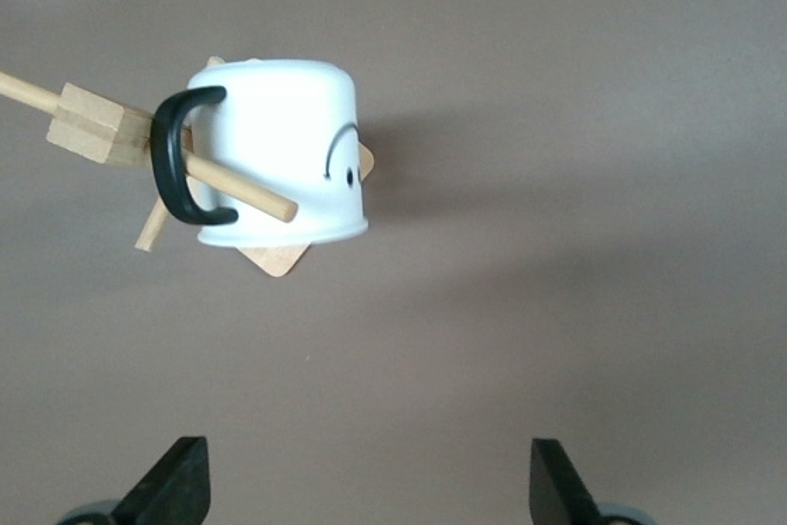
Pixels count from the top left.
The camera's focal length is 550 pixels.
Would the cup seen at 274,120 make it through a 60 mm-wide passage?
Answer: No
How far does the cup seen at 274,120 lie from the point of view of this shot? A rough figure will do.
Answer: Around 251 mm
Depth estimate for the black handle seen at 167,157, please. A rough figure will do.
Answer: Around 232 mm
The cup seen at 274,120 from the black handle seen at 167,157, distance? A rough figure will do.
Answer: Around 50 mm
